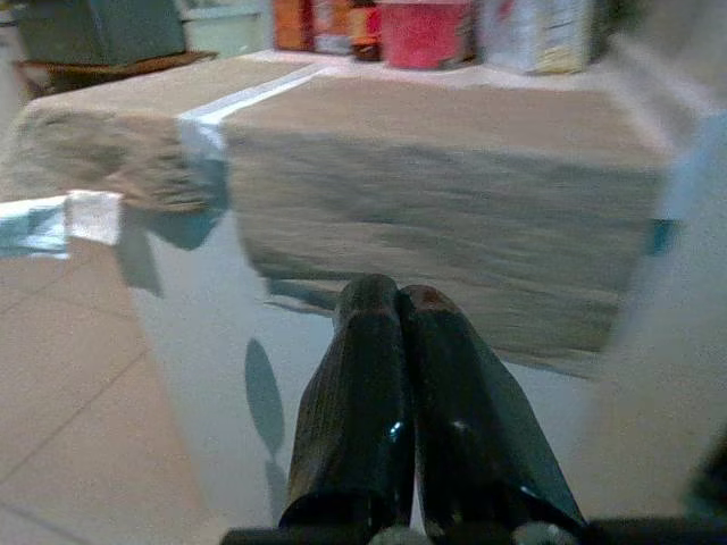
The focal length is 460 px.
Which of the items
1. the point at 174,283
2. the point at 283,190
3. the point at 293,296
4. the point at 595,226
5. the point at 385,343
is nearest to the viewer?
the point at 385,343

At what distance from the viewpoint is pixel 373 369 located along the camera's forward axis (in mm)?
65

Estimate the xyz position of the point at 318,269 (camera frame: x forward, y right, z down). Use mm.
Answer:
(399, -39, 2)

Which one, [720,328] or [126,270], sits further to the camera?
[126,270]

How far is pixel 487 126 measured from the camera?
1.188 feet

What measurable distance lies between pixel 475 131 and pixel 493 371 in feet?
1.031

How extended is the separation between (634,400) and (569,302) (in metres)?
0.115

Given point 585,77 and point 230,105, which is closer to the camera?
point 230,105

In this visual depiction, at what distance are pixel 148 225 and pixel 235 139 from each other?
7.21 inches

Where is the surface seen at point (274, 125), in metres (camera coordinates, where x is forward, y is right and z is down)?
(0.369, -0.072, -0.115)

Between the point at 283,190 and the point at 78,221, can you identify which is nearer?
the point at 283,190

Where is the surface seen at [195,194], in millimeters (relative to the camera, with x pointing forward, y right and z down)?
(419, -154, -67)

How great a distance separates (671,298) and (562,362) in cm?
9.5

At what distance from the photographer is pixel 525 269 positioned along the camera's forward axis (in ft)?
1.078

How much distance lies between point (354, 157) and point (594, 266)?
0.185 metres

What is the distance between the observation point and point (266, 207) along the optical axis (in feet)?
1.261

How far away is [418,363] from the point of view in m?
0.069

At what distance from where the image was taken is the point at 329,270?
1.295 feet

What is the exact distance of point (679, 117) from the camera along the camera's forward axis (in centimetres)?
28.5

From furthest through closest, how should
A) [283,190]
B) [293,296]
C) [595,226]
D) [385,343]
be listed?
[293,296], [283,190], [595,226], [385,343]

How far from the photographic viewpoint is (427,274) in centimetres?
35.7

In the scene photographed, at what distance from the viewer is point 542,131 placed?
344 millimetres

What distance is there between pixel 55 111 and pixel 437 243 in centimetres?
37.3
